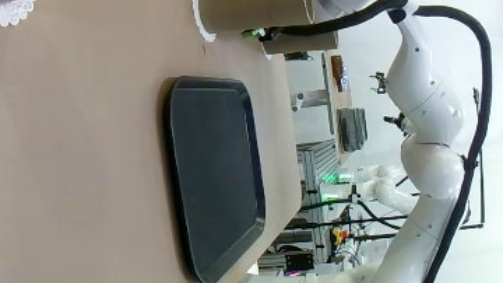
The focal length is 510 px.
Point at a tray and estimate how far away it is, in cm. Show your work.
Location: (215, 177)
Opposite edges: (202, 78), (228, 271)
Size in pixels = sqrt((228 - 202)**2 + (271 - 78)**2) = 195 px
Real size ~ 28.0 cm
Distance = focal length * real size / size in pixels = 510 * 28.0 / 195 = 73.2 cm
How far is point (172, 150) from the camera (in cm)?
58.1
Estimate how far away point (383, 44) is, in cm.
349.1
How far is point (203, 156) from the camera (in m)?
0.692
